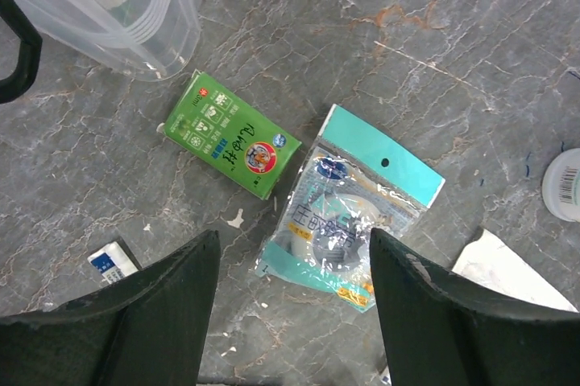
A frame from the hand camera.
Query: Based on this photo, does the green carton at (215, 125) appear left of the end effector? Return a boolean.
Result: true
Query: If the gripper travels 7 cm the way it's pointing, do its fingertips stop short of the point level with the green carton at (215, 125)? Return a boolean.
Result: false
